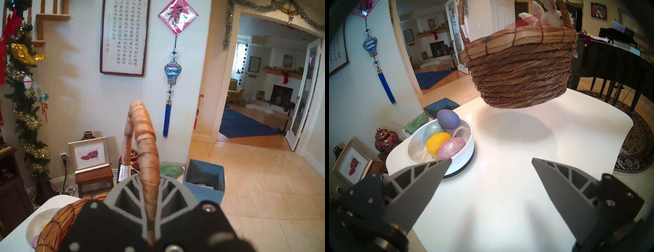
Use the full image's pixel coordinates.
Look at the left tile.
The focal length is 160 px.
- larger camera distance the blue box at pixel 205,180 or the point at 198,40: The blue box at pixel 205,180.
- larger camera distance the point at 282,218 or the point at 139,26: The point at 282,218.
- larger camera distance the point at 284,170 or the point at 192,102: The point at 284,170.
- larger camera distance the point at 67,84 or the point at 301,80: The point at 301,80.
